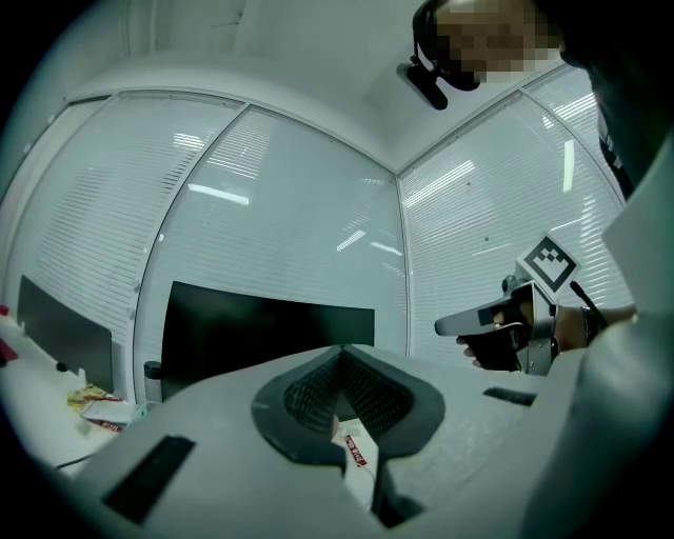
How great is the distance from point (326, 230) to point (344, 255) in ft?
0.507

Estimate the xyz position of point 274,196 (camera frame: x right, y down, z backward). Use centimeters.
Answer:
(-30.1, -33.6, -67.1)

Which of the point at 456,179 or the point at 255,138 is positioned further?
the point at 456,179

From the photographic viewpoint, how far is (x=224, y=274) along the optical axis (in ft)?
1.646

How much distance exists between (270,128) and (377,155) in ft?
3.040

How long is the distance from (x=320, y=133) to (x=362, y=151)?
365 mm

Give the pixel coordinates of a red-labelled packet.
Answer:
(354, 447)

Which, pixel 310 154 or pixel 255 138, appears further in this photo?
pixel 310 154

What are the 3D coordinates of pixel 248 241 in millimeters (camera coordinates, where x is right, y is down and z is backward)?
(-359, -105, -571)

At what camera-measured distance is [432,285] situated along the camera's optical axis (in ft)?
2.748

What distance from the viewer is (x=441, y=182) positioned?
0.875 m

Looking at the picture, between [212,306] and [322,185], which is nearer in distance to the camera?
[212,306]

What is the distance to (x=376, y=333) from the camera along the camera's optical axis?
0.769 m

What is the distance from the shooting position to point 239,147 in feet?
2.062

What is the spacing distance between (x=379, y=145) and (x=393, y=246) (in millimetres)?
1119

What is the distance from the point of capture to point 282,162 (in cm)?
73.9

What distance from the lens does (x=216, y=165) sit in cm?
55.3

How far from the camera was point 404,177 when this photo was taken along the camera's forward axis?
3.949 feet
